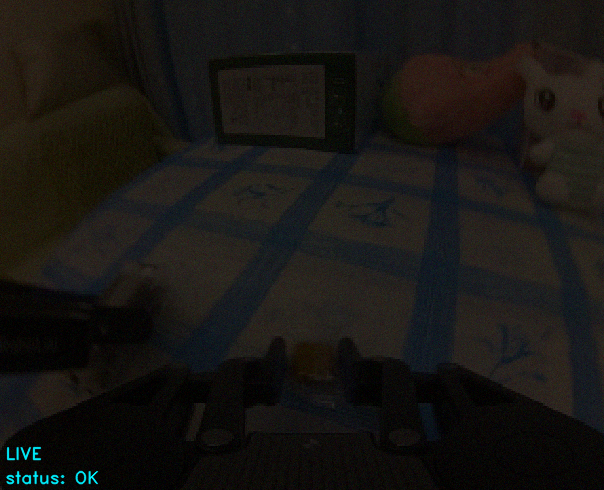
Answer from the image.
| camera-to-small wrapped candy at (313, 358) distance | 13.6 centimeters |
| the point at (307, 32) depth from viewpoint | 65.5 centimeters |
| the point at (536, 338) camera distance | 15.7 centimeters |
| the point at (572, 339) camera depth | 15.0 centimeters |
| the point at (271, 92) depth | 37.0 centimeters |
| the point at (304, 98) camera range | 35.9 centimeters |
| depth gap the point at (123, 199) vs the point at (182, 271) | 10.3 centimeters |
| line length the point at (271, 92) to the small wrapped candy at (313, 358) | 34.2 centimeters |
